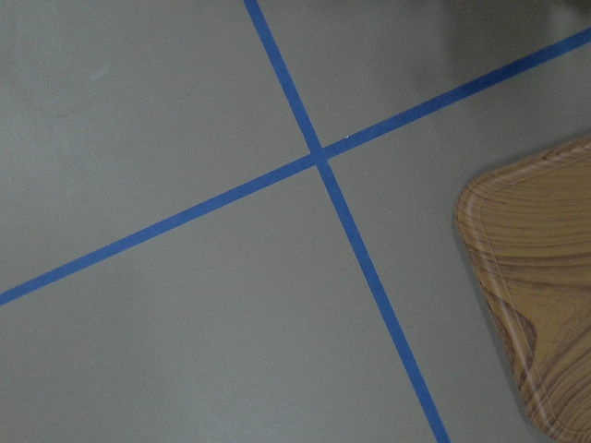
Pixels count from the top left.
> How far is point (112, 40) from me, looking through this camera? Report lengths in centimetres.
Estimated at 36.3 cm.
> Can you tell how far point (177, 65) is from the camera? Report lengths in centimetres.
35.7 cm, roughly.
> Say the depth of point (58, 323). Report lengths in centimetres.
It's 38.1 cm away.
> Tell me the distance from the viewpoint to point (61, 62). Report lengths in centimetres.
36.9 cm.
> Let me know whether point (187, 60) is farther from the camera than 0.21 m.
Yes
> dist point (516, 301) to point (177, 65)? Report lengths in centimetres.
My estimate is 32.6 cm.
